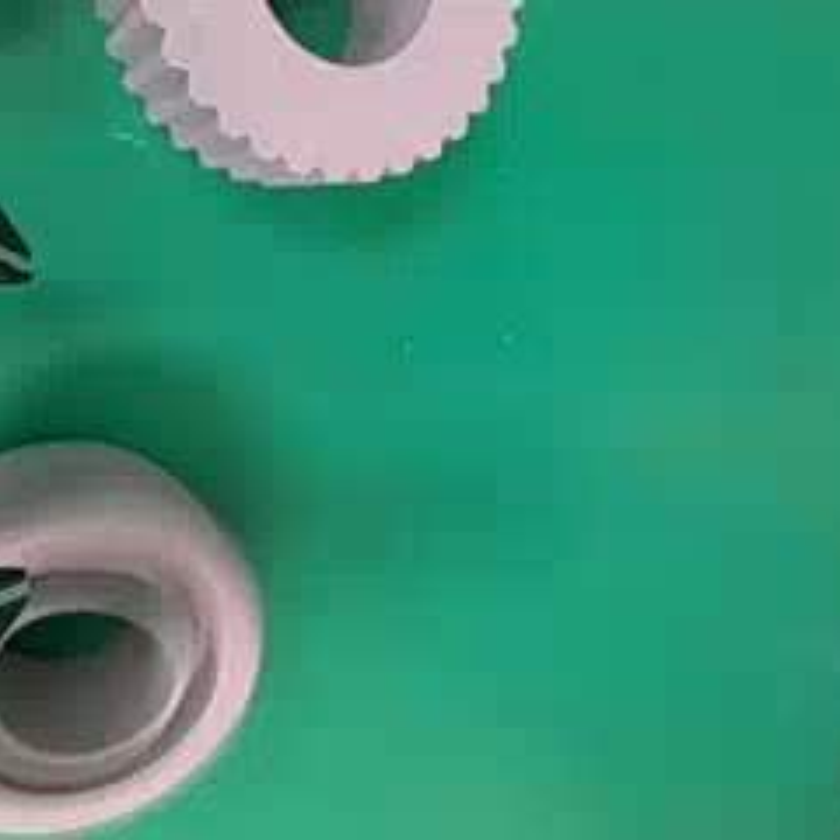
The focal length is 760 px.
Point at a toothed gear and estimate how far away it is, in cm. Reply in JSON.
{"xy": [295, 120], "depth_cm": 18.5}
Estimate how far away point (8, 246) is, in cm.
14.5
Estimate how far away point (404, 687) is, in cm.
30.5
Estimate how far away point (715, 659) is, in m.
0.400
